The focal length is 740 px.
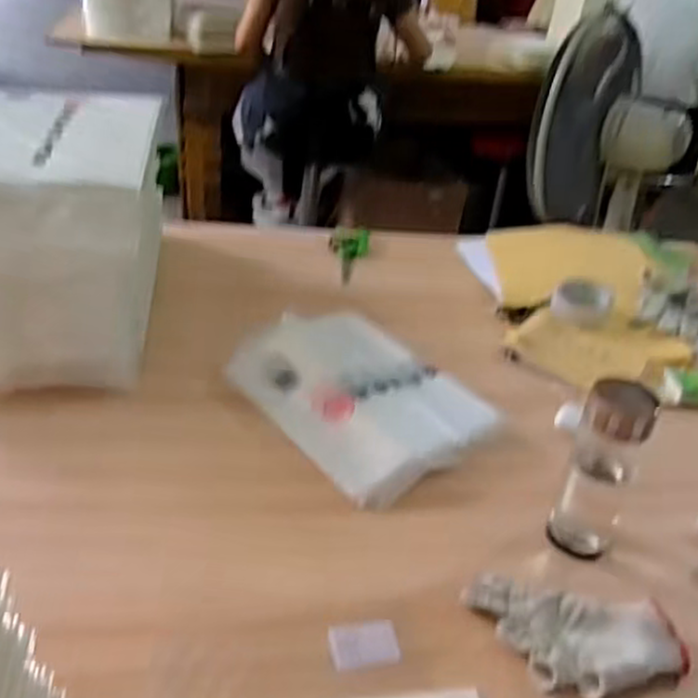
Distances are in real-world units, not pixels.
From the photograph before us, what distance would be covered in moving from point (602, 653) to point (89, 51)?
252.5 centimetres

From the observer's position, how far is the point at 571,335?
42.69 inches

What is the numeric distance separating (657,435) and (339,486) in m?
0.47

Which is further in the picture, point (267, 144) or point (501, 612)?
point (267, 144)

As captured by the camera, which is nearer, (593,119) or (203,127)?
(593,119)

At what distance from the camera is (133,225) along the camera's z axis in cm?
85.5

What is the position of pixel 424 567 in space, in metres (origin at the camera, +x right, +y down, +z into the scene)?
(0.074, 0.215, 0.726)

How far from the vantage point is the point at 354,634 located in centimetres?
65.9

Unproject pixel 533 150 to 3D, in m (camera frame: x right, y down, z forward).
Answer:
(0.346, -0.372, 1.383)

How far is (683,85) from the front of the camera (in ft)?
7.29

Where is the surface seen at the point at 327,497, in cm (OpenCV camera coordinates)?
(-2.3, 16.1, 79.6)

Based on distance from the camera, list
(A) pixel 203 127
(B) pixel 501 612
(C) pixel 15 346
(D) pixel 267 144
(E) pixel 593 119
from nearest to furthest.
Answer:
(B) pixel 501 612, (C) pixel 15 346, (E) pixel 593 119, (D) pixel 267 144, (A) pixel 203 127

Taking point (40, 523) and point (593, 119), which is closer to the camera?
point (40, 523)

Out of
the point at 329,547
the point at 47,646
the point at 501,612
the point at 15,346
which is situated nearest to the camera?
the point at 47,646

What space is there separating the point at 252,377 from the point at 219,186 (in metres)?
2.02

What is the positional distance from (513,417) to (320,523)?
0.30m

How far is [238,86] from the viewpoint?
2.55 metres

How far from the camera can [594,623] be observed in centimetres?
67.4

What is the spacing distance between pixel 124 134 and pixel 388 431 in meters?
0.54

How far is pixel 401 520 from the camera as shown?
2.534 ft

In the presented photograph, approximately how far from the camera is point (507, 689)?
622 millimetres

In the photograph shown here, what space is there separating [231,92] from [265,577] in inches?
86.26

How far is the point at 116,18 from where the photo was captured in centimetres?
247.1
